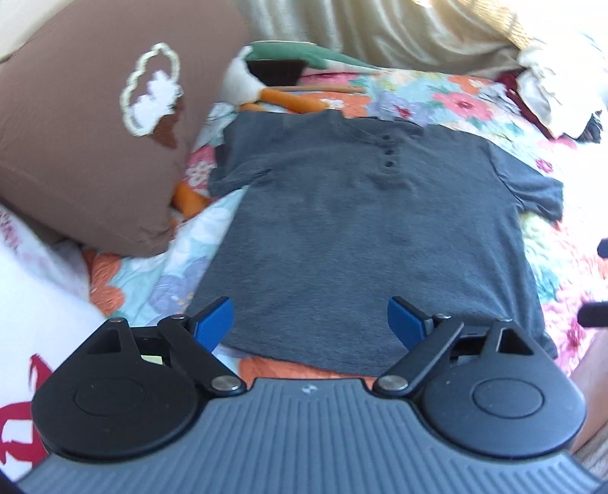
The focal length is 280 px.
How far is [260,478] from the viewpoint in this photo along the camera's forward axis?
34 mm

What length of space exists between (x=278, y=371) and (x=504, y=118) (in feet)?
2.317

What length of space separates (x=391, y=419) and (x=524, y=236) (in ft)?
1.324

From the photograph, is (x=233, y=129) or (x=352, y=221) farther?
(x=233, y=129)

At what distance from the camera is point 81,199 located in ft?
0.799

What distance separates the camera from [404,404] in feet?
0.171

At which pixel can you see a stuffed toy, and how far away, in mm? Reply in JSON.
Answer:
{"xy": [238, 82], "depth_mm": 526}

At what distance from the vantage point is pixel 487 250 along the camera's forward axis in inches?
12.42

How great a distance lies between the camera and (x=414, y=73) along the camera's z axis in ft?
2.225

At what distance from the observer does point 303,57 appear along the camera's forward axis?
590 mm

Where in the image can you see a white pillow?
[34, 304]

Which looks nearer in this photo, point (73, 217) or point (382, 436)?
point (382, 436)

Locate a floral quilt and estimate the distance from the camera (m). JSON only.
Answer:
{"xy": [456, 99], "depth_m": 0.586}

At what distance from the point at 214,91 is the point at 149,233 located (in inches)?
12.24

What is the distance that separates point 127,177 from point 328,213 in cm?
26.4

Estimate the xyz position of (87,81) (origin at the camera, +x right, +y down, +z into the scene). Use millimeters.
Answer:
(-258, -182, 219)

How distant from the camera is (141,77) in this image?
0.927ft

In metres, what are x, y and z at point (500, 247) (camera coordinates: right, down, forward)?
(0.255, 0.015, 0.314)

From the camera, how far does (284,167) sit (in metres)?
0.432

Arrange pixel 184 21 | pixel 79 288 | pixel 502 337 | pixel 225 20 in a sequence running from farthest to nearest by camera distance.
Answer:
pixel 225 20, pixel 184 21, pixel 79 288, pixel 502 337

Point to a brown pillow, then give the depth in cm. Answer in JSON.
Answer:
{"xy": [87, 133], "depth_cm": 23.3}

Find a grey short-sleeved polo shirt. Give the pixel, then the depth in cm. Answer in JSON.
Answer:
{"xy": [361, 227], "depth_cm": 36.0}
